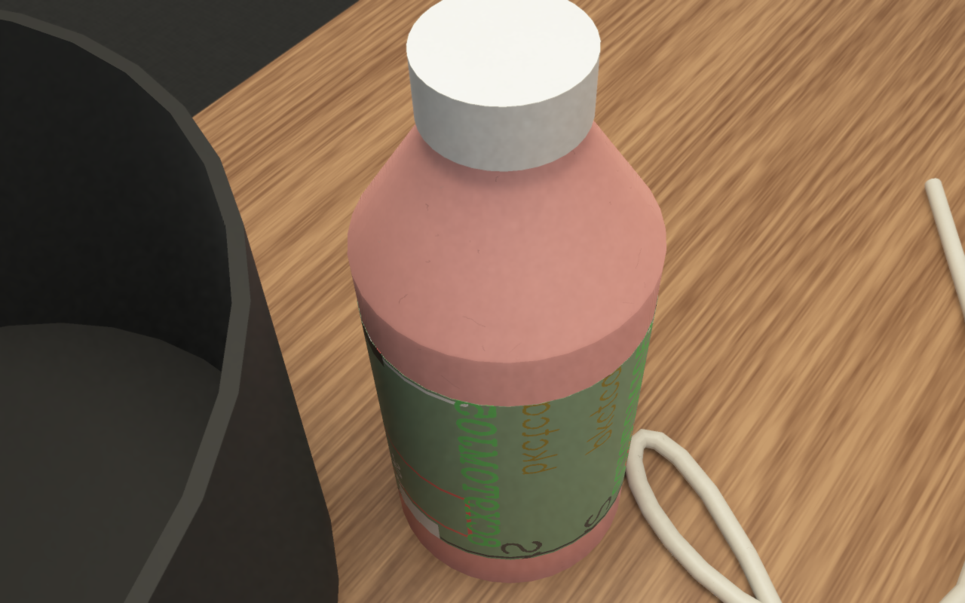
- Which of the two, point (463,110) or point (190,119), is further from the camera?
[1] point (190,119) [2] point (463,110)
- [1]
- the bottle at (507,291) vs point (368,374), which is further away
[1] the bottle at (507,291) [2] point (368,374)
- [2]
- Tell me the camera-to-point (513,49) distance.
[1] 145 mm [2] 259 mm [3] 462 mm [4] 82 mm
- [1]
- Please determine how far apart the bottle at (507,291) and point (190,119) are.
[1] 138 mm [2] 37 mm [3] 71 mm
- [3]
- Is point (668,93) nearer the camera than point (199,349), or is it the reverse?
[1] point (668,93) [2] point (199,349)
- [2]
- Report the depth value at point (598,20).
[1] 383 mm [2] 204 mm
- [1]
